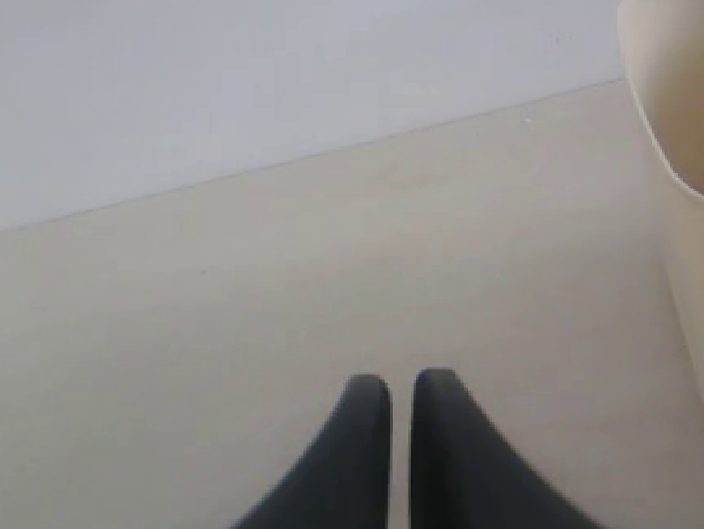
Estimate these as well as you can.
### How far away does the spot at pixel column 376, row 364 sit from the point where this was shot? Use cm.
44.8

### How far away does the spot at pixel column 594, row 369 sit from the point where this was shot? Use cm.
39.4

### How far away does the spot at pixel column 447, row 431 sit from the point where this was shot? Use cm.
9.8

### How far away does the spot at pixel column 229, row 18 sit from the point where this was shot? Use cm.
64.5

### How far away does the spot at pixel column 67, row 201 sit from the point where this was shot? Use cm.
75.5

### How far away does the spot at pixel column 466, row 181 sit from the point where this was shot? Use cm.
59.4

